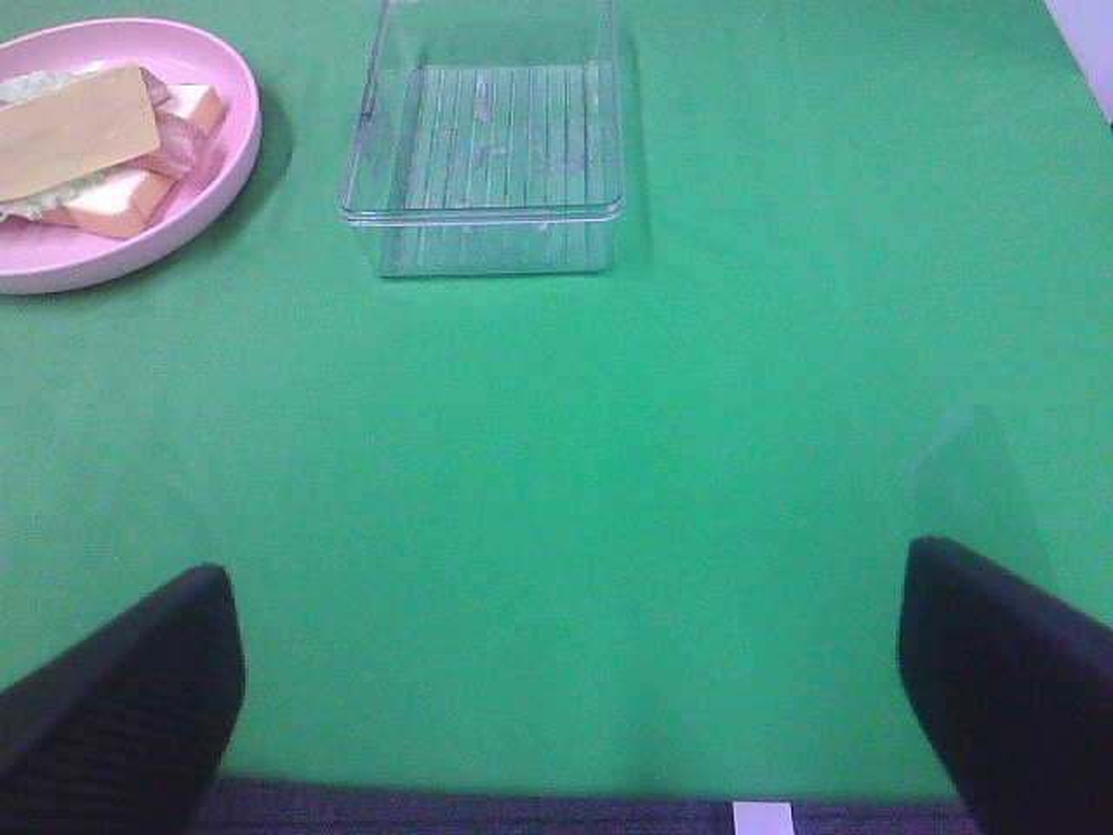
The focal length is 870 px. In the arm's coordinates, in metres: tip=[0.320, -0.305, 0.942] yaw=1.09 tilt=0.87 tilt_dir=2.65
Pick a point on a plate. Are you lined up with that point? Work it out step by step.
Plate: at (44, 260)
Going straight down, the gripper lands at: (536, 767)
Gap right in the picture ~ -0.251 m
Gap up in the picture ~ 0.243 m
Picture right, in the arm's axes = (cos(yaw), sin(yaw)) = (cos(1.09), sin(1.09)) = (0.462, 0.887)
Picture up, in the arm's axes = (-sin(yaw), cos(yaw)) = (-0.887, 0.462)
Move = gap right * picture right + gap up * picture up = -0.251 * (0.462, 0.887) + 0.243 * (-0.887, 0.462) = (-0.332, -0.110) m
Target = tip + move = (0.320, -0.305) + (-0.332, -0.110) = (-0.012, -0.415) m
Distance to move = sqrt((-0.332)**2 + (-0.110)**2) = 0.350 m
Lined up (within 0.02 m)? 0.350 >= 0.02, so no
